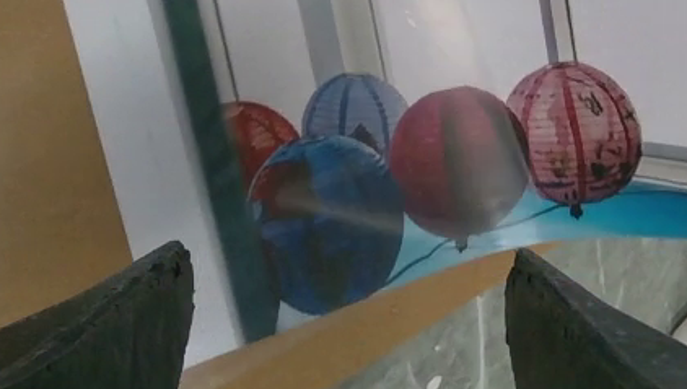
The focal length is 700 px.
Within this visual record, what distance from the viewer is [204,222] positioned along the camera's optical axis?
25.0 cm

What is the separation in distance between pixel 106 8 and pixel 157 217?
7.1 centimetres

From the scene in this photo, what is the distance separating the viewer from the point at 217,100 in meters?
0.250

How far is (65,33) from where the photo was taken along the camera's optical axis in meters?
0.228

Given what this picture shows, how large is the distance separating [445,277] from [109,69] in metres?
0.156

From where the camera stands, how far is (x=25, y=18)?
0.223 metres

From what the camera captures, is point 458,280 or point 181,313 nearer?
point 181,313

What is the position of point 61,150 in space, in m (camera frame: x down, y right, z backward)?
(-0.014, -0.090, -0.228)

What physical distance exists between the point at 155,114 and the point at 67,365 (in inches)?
6.35

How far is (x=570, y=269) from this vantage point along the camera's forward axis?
0.334m

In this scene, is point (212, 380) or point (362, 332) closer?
point (212, 380)

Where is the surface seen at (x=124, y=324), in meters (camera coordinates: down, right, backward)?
(0.020, -0.033, -0.110)

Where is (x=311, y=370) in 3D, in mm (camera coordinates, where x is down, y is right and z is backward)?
(67, -12, -270)

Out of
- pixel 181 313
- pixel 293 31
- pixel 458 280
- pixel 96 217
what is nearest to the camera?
pixel 181 313

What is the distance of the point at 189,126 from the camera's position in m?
0.246

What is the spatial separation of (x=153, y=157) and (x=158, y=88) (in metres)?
0.023

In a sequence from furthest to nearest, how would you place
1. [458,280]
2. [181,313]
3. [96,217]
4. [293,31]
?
[458,280], [293,31], [96,217], [181,313]

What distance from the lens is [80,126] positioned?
0.231 m

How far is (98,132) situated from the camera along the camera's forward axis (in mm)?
234

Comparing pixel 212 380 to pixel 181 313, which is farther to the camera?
pixel 212 380

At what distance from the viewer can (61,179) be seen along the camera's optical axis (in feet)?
0.749

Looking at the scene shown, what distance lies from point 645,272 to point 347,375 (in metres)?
0.178

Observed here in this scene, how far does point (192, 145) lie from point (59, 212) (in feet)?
0.159
